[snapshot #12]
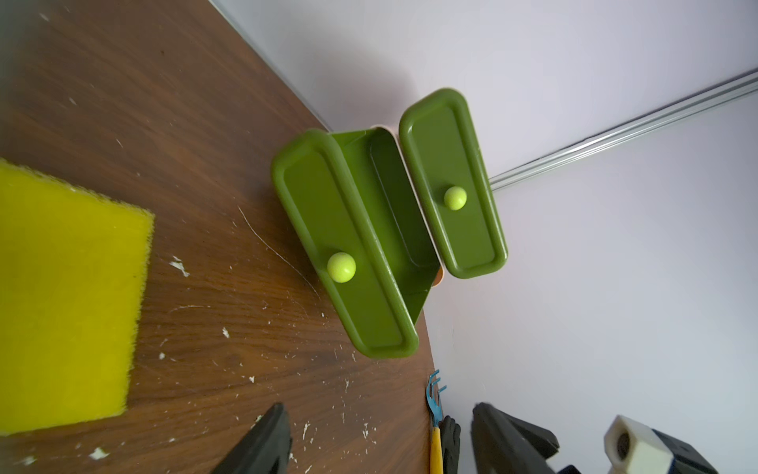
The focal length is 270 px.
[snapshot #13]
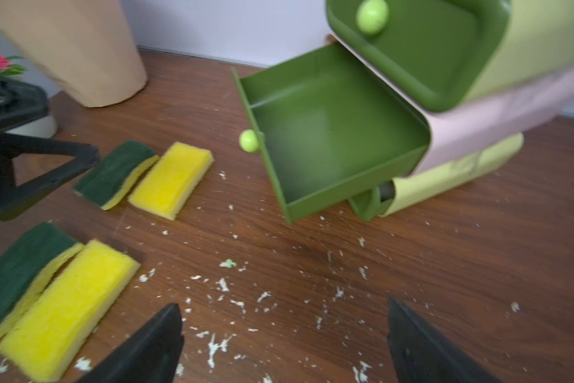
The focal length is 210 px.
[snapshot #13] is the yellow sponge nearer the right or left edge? left
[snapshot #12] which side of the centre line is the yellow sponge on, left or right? left
